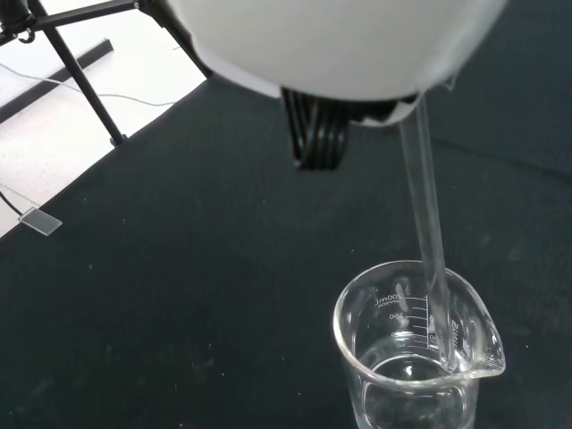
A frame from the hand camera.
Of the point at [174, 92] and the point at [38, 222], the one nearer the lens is the point at [38, 222].
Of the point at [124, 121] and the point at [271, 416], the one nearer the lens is the point at [271, 416].
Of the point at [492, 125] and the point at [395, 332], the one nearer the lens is the point at [395, 332].
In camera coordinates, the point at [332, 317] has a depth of 37.2 cm.
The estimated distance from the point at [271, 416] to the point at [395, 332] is 9.4 cm.
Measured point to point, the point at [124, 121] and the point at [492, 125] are 168.7 cm apart.
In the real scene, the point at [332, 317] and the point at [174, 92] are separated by 182.0 cm, point to point.
